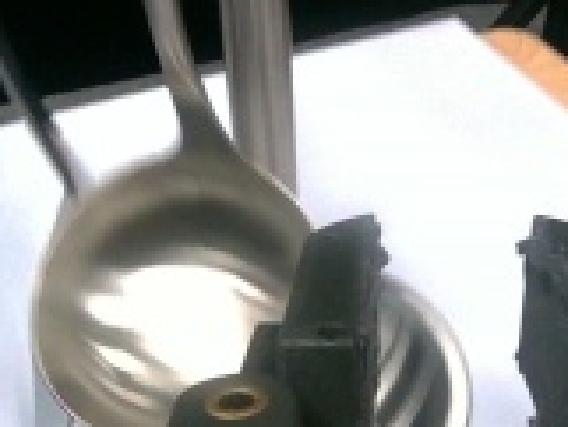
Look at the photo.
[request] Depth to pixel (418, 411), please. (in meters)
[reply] Looks like 0.293 meters.
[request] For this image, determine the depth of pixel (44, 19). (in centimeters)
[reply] It's roughly 124.4 centimeters from the lens.
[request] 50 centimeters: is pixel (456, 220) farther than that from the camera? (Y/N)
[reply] N
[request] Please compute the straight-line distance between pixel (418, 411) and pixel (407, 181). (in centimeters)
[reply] Looks like 14.8 centimeters.
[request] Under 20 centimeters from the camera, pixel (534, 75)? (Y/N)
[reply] N
